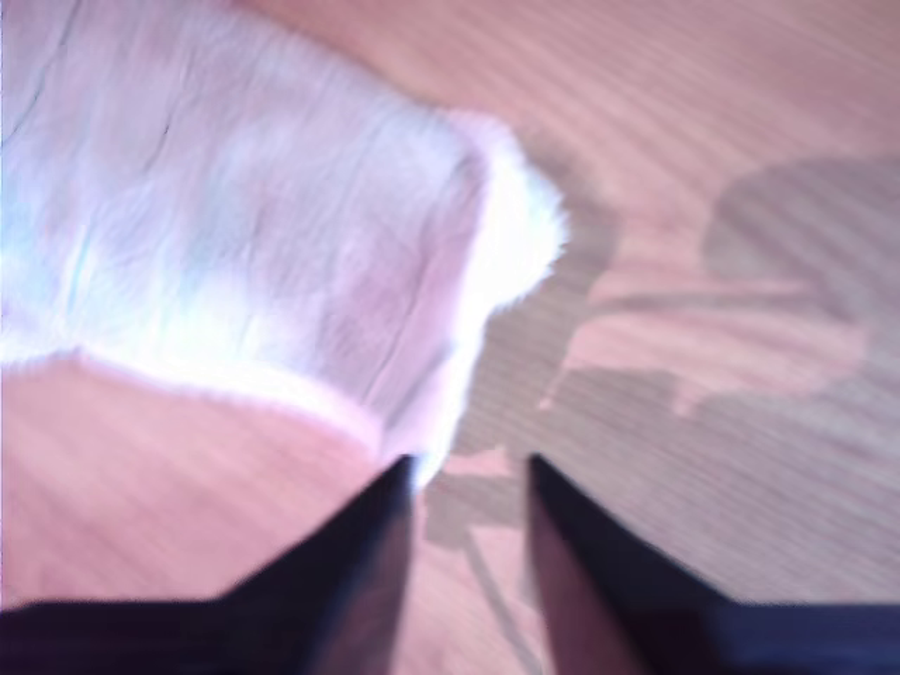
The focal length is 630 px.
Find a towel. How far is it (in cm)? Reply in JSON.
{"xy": [242, 224], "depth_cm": 18.5}
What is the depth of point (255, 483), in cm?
18.5
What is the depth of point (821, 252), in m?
0.154
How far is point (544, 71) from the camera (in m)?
0.167
